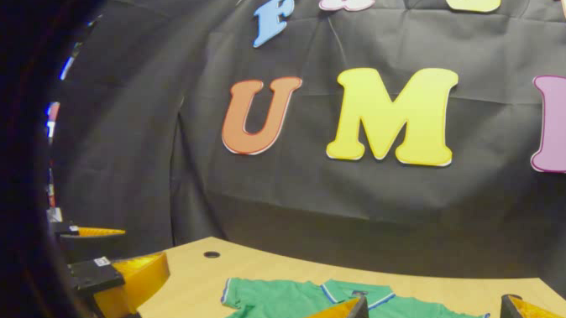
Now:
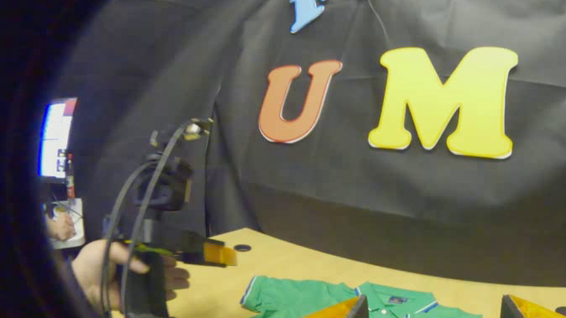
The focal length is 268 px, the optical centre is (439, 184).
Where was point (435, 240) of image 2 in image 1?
[387, 240]
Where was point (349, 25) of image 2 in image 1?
[309, 43]
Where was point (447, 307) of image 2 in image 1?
[403, 297]
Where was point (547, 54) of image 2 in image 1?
[484, 73]
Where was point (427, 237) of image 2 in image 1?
[379, 237]
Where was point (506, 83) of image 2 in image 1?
[447, 100]
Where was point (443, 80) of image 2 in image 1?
[393, 98]
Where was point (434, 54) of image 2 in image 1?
[385, 74]
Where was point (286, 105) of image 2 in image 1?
[249, 118]
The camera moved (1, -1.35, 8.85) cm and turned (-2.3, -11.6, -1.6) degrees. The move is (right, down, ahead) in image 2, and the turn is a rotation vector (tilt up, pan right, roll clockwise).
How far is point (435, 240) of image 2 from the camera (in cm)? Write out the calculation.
Match in image 1: (387, 240)
Lens distortion: too large to triangulate
Depth ~ 63.2 cm
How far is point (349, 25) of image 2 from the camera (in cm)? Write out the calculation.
Match in image 1: (309, 43)
Lens distortion: too large to triangulate
Depth ~ 68.4 cm
